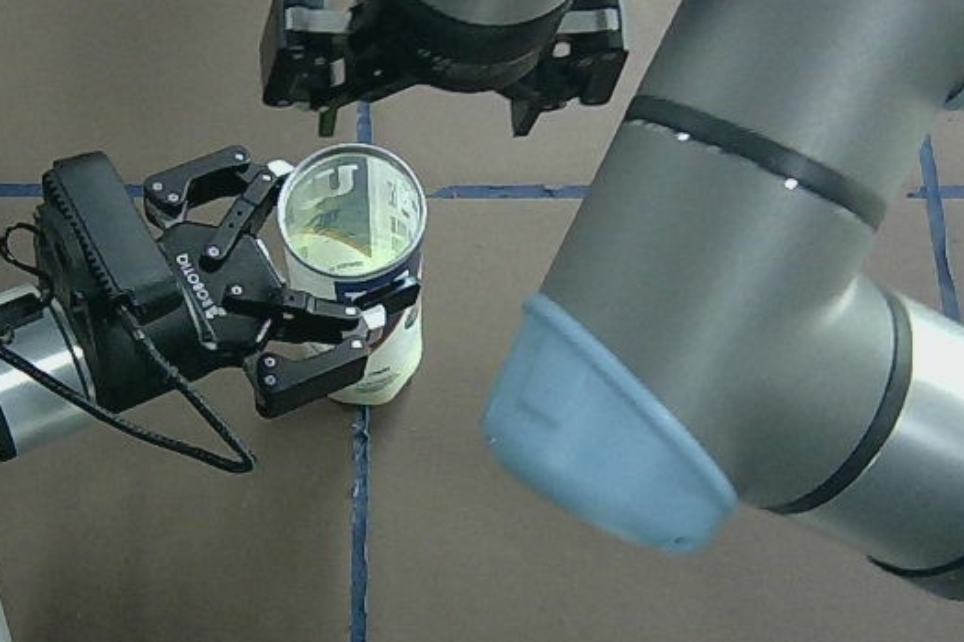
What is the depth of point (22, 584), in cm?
79.9
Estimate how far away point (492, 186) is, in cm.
89.8
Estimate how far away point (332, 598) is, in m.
0.795
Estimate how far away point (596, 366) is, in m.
0.333
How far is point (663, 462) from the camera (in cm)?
33.2
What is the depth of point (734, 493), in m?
0.348
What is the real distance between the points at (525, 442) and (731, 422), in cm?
5.4
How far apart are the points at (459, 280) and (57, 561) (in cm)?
31.9
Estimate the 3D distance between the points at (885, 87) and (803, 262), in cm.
4.9
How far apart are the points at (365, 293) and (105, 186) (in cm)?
15.2
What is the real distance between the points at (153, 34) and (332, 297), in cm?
38.3
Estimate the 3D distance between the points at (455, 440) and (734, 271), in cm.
51.7
